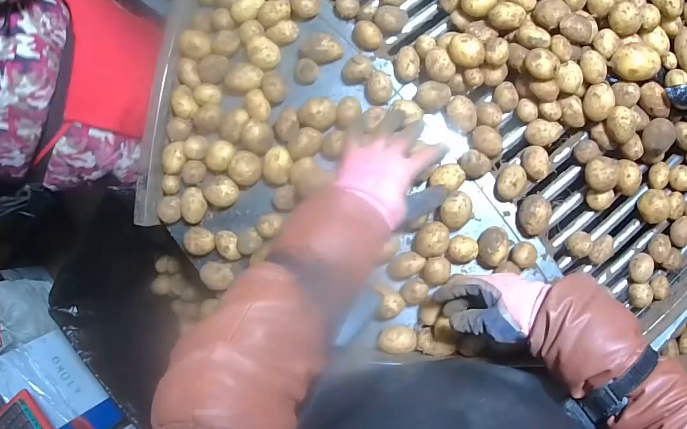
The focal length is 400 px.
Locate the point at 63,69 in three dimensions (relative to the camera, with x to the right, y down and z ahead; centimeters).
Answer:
(-37.7, -20.9, 42.1)

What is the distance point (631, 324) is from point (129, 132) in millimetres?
712

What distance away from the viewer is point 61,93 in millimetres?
430

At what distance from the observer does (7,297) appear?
882 millimetres

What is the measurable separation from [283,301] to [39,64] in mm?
415

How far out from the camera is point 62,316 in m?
0.623

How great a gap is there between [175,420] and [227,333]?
0.263 ft

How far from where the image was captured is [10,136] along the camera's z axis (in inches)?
14.44

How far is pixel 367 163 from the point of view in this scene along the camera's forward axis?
1.572ft

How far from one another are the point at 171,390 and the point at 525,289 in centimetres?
34.5

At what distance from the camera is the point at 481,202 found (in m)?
0.531

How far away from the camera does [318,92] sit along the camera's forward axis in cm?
56.1

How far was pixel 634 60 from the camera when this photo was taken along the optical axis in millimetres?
382

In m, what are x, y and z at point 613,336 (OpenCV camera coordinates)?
(0.254, 0.107, 0.300)

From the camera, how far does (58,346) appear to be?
2.611 feet

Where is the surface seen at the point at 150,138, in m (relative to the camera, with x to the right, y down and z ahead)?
(-0.301, -0.126, 0.570)
